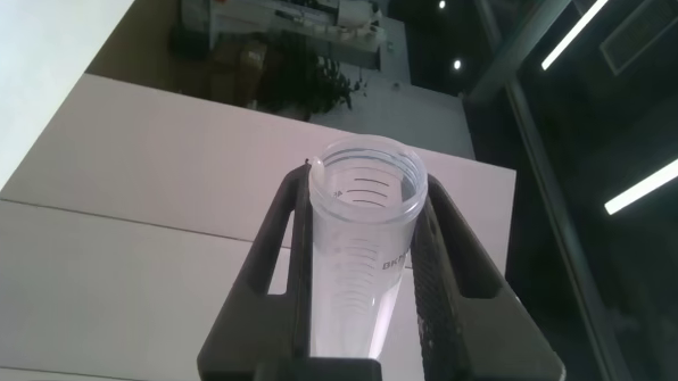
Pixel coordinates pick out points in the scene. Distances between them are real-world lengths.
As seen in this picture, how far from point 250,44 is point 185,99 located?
2625mm

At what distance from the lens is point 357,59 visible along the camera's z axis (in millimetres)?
4429

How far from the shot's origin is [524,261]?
388.6 cm

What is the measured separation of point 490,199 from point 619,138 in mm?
3147

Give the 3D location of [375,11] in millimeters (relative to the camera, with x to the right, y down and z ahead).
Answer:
(353, -1714, 3571)

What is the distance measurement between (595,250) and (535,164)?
40.65 inches

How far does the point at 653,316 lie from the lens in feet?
10.363

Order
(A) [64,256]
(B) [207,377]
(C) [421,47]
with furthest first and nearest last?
(C) [421,47]
(A) [64,256]
(B) [207,377]

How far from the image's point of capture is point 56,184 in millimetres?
982

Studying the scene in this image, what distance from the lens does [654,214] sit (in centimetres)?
323.0

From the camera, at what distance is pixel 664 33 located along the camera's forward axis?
10.699 feet

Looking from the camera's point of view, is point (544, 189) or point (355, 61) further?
point (355, 61)

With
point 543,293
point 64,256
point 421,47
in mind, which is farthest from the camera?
point 421,47

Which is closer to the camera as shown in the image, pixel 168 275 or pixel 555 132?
pixel 168 275

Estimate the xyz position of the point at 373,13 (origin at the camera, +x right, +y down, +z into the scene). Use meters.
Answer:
(0.329, -1.694, 3.553)

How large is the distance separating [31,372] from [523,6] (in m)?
5.078

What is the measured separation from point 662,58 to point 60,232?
4.415 metres

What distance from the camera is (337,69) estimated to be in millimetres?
4182

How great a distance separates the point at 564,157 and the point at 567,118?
1.436ft

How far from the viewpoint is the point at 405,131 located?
444.7cm

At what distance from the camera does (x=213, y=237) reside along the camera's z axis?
1.048 metres

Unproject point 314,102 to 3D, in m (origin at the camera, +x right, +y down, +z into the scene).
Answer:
(-0.272, -0.961, 4.075)

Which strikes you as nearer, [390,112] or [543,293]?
[543,293]
